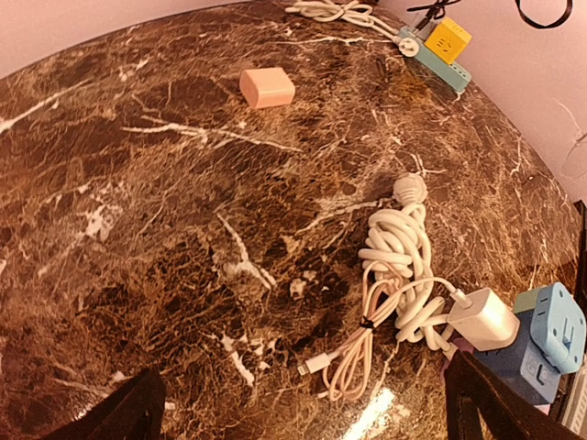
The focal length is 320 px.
An arrow in the image starts at the plug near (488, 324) and ends at the cube near (266, 87). Ignoring vertical movement, which way does it point, left or right?
Answer:
Left
Suppose each object is pasted where the other one was. Is the cube near (266, 87) now to the left or right of the plug?
Answer:
Right
Using the usual image convention with the origin at the top-left corner, which has a greater row index: the cube near (266, 87) or the plug?
Answer:
The plug
Advising a photographer using on-camera flash on two matching objects: which risks being overexposed, the cube near (266, 87) or the plug?
Answer:
The plug
If the camera may only move in a straight line, which of the cube near (266, 87) or the plug is the longer trip to bump?
Answer:
The cube
